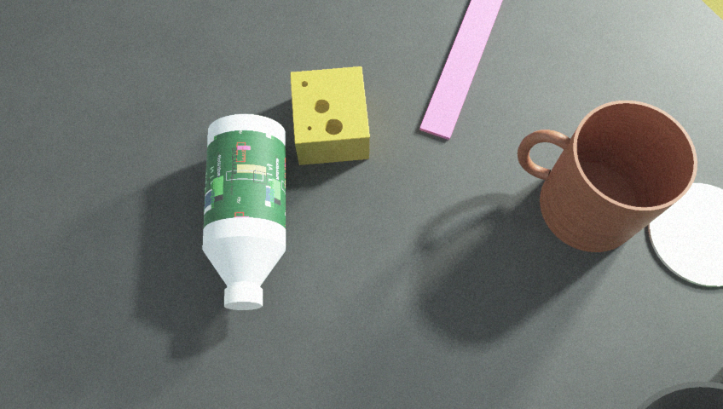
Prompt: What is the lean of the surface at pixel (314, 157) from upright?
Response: around 0 deg

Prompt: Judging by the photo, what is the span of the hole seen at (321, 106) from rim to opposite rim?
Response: around 0.014 meters

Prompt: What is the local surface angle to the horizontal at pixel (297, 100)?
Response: around 0 deg

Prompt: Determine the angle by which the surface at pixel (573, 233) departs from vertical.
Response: around 1 deg

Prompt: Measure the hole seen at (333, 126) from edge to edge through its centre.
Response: around 0.016 meters

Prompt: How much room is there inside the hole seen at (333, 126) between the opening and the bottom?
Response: around 0.014 meters

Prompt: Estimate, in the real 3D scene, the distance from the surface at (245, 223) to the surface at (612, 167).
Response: around 0.334 meters

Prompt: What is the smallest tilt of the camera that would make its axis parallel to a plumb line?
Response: around 22 deg

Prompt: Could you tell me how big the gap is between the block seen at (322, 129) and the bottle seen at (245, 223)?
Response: around 0.008 meters

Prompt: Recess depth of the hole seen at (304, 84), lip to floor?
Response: around 0.004 meters

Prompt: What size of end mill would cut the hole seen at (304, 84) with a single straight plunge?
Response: around 0.006 meters

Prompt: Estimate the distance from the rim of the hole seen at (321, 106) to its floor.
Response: around 0.009 meters

